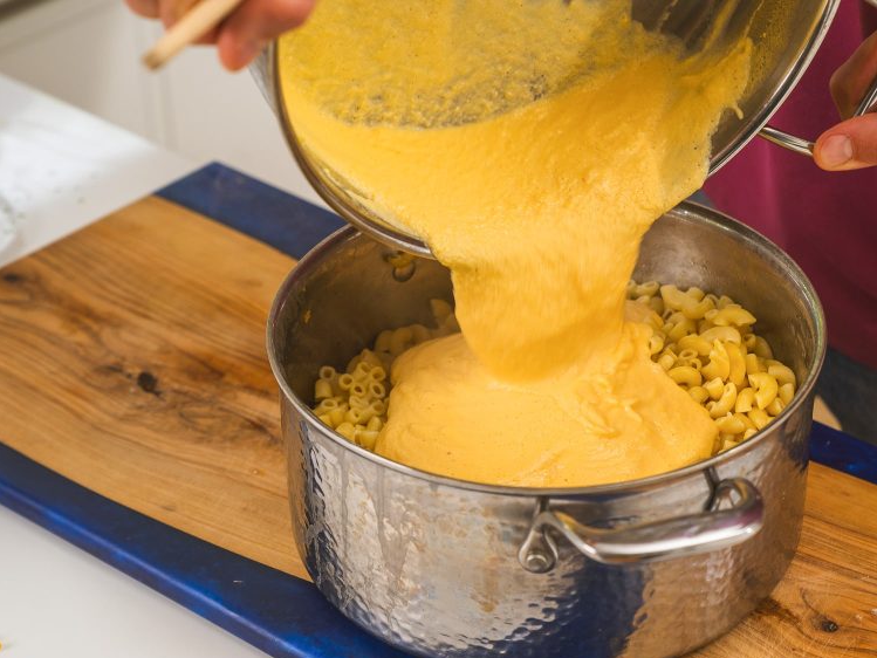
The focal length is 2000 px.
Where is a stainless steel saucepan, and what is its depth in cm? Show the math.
Position in the image: (541, 539)
Opposite edges: (292, 481), (804, 491)
Size in the image = sqrt((804 - 292)^2 + (491 - 481)^2) = 512 px
True size: about 21.8 cm
Distance from the camera = focal length * true size / size in the image = 2000 * 21.8 / 512 = 85.2 cm
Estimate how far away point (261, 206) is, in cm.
118.4
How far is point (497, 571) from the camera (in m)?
0.82
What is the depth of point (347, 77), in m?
0.84
